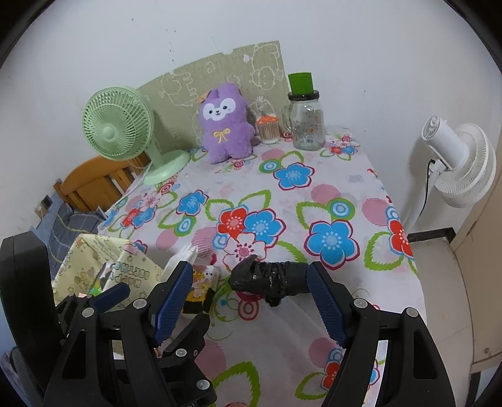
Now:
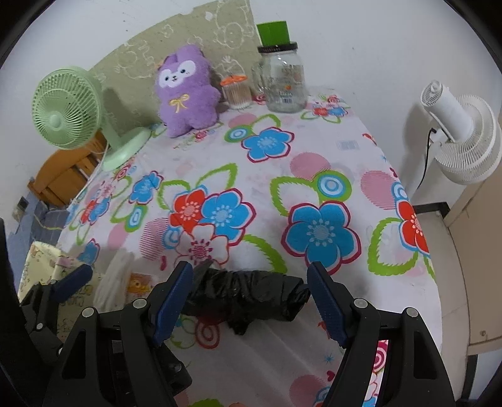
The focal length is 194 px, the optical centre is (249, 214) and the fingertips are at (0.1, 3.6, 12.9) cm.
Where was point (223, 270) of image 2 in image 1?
[263, 262]
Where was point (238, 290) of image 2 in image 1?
[276, 273]
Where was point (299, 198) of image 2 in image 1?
[316, 217]
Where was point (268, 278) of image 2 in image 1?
[296, 265]
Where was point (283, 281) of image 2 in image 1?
[306, 269]
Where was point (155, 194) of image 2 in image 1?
[202, 208]
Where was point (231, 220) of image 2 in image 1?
[267, 231]
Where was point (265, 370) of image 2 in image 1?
[291, 335]
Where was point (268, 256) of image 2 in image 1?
[295, 255]
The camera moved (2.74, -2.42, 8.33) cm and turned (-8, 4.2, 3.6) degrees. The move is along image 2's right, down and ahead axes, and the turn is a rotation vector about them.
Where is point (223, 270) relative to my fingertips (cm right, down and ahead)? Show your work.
Match in image 1: (263, 262)
Lens distortion: small
Corrected for the turn = (263, 262) rotated by (8, -4.2, -3.6) degrees = (251, 233)
Parallax in y = 233 - 270 = -37 px
Pixels from centre = 233 - 214 = 19 px
Depth = (focal length · move down - pixels from centre · move ahead) / parallax = (194 · (-2.42) - 19 · 8.33) / (-37) = (-469.48 - 158.27) / (-37) = -627.75 / (-37) = 17.0 cm
Right of the camera ≈ -2.4 cm
Down from the camera ≈ 5.1 cm
Offset = (right, down, depth) - fingertips = (-2.4, 5.1, 17.0) - (0.1, 3.6, 12.9) = (-2.5, 1.5, 4.1) cm
If I closed now, would that point be between the fingertips? no
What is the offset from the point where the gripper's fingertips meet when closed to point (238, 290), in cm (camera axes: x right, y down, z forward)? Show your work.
Match in image 1: (276, 273)
Lens distortion: small
Corrected for the turn = (276, 273) rotated by (8, -4.2, -3.6) degrees = (264, 243)
Parallax in y = 243 - 290 = -47 px
Pixels from centre = 243 - 214 = 29 px
Depth = (focal length · move down - pixels from centre · move ahead) / parallax = (194 · (-2.42) - 29 · 8.33) / (-47) = (-469.48 - 241.57) / (-47) = -711.05 / (-47) = 15.1 cm
Right of the camera ≈ -0.9 cm
Down from the camera ≈ 6.2 cm
Offset = (right, down, depth) - fingertips = (-0.9, 6.2, 15.1) - (0.1, 3.6, 12.9) = (-1.0, 2.6, 2.2) cm
If I closed now, would that point be between the fingertips? no
